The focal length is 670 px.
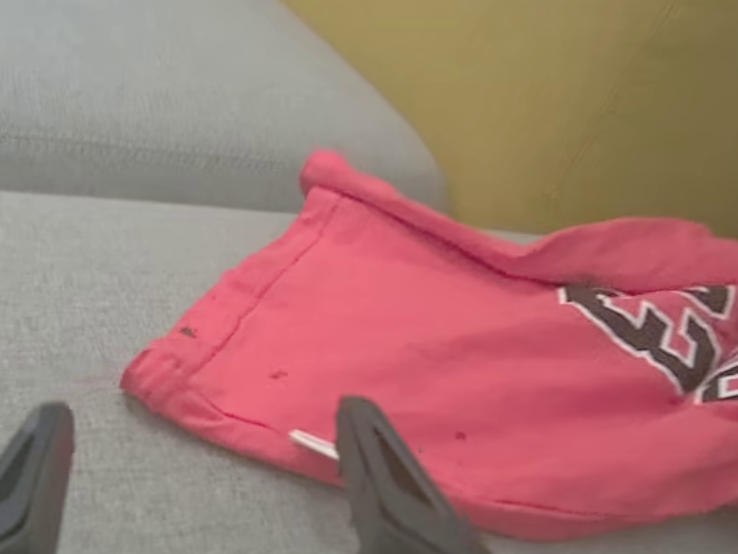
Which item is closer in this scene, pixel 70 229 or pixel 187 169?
pixel 70 229

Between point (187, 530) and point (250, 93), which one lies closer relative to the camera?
point (187, 530)

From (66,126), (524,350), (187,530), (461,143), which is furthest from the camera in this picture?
(461,143)

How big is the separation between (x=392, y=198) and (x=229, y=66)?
306 millimetres

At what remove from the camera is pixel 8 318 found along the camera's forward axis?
0.728ft

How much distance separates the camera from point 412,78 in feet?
2.625

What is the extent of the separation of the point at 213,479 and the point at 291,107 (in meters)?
0.459

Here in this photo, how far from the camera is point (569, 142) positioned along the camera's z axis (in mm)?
654

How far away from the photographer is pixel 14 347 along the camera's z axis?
0.210 metres

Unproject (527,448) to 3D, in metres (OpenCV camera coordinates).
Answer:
(0.056, 0.063, 0.258)

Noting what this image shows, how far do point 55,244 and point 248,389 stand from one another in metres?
0.123

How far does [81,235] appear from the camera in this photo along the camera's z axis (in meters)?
0.294

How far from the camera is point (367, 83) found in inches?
30.95

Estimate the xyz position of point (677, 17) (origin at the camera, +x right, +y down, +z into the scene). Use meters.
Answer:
(0.227, -0.195, 0.597)

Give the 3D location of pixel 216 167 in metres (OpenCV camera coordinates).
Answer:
(-0.118, -0.086, 0.522)

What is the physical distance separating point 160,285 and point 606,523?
187mm

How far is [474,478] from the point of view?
230mm

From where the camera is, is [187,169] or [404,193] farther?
[404,193]

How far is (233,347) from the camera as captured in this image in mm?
247

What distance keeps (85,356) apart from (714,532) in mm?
240

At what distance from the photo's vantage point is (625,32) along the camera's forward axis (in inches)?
24.07

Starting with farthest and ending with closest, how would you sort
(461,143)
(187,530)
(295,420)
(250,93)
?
(461,143) > (250,93) > (295,420) > (187,530)

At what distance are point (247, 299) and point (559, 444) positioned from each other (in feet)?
0.431
